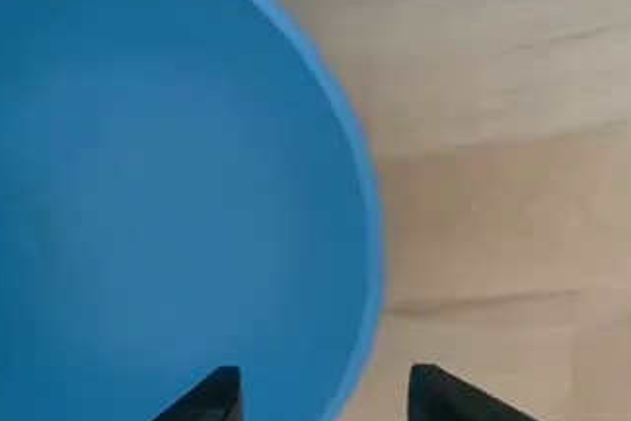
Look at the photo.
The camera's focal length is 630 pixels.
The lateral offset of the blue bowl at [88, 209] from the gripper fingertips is 7.2cm left.
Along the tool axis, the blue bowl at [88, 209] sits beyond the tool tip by 10.7cm.
